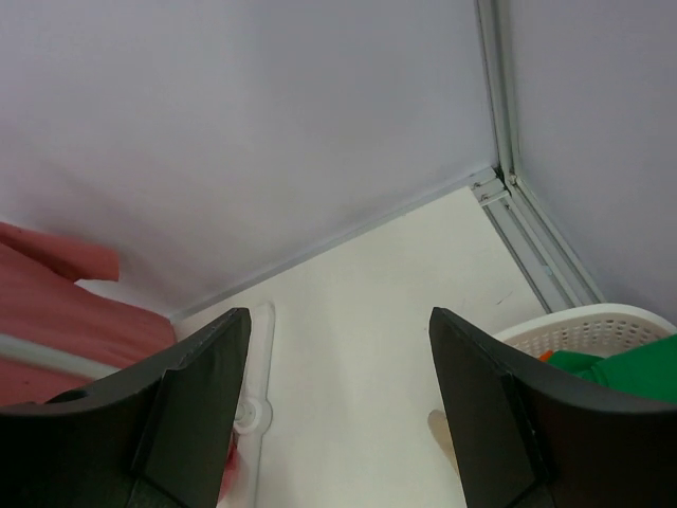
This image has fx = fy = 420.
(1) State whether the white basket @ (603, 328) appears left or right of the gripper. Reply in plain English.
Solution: Compared with the jaws, the white basket @ (603, 328) is off to the right.
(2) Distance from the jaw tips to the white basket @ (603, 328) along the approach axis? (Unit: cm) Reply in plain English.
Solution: The white basket @ (603, 328) lies ahead of the gripper tips, along the gripper axis, by 15.8 cm.
